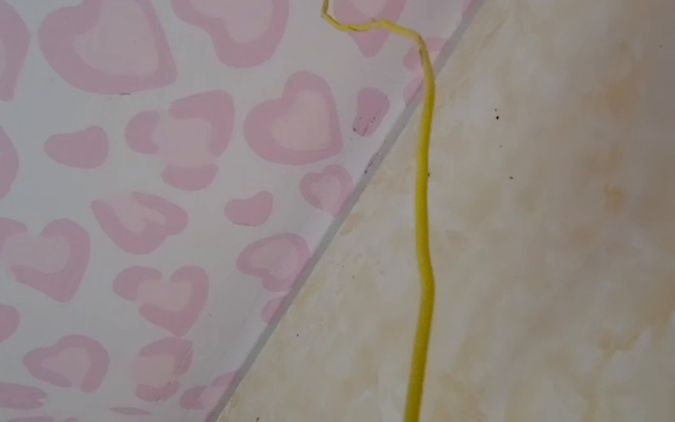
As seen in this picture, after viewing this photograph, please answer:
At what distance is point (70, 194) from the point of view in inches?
16.37

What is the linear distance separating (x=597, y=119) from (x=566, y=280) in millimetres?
76

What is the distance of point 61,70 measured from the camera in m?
0.37

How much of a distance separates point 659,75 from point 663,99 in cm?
1.2

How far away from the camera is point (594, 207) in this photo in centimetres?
25.3

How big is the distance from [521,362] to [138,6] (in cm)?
29.3

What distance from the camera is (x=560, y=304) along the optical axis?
0.26 metres

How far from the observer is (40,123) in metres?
0.38

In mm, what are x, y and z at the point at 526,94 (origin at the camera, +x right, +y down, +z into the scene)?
(109, -62, 309)

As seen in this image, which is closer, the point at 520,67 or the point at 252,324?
the point at 520,67

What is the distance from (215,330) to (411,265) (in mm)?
235

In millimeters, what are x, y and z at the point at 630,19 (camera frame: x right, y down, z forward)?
(147, -90, 263)

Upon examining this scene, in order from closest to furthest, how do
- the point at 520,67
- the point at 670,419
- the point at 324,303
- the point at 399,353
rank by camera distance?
the point at 670,419 → the point at 520,67 → the point at 399,353 → the point at 324,303

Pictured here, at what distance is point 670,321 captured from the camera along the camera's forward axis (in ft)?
0.69

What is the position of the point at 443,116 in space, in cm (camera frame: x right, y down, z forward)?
(7.2, -5.9, 36.6)

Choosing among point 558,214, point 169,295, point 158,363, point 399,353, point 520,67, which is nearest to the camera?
point 558,214

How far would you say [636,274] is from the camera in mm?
228

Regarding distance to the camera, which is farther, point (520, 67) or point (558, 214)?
point (520, 67)

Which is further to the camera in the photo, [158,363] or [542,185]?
[158,363]

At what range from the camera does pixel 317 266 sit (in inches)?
17.72

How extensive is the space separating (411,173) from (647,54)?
16.8 cm

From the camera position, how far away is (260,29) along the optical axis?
1.248 ft
